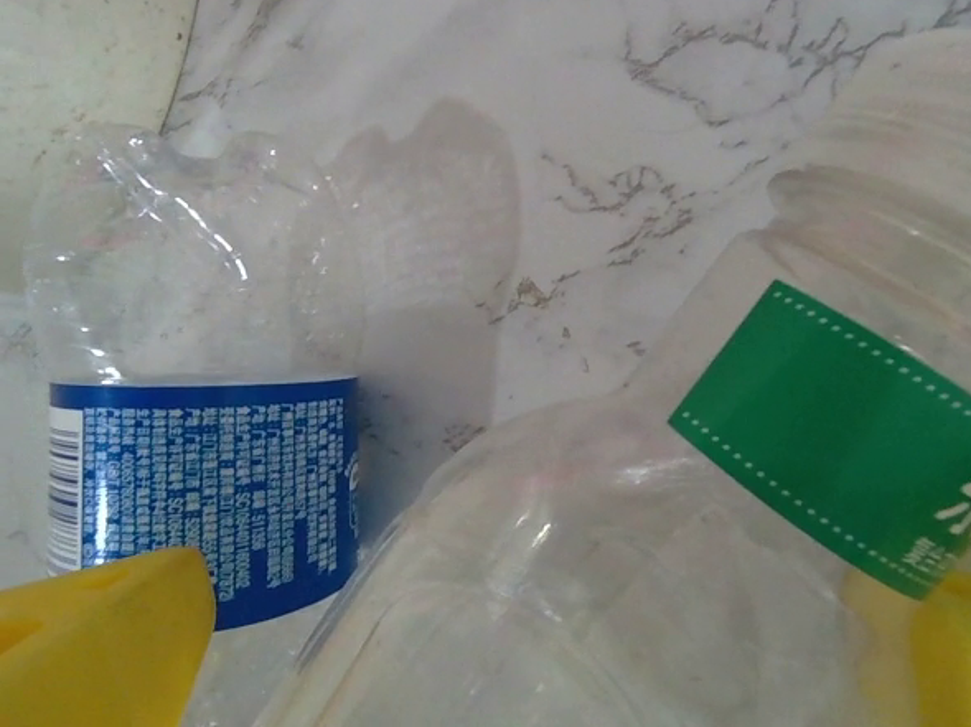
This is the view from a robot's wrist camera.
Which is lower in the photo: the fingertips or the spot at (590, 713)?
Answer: the spot at (590, 713)
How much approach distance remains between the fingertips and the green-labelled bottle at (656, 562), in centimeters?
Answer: 1.0 cm
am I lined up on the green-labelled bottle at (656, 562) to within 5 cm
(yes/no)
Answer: yes
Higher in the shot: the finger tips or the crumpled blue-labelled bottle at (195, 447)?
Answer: the crumpled blue-labelled bottle at (195, 447)
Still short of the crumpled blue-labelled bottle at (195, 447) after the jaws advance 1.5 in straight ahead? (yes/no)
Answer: no
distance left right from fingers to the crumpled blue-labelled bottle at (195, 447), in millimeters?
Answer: 55 mm to the left
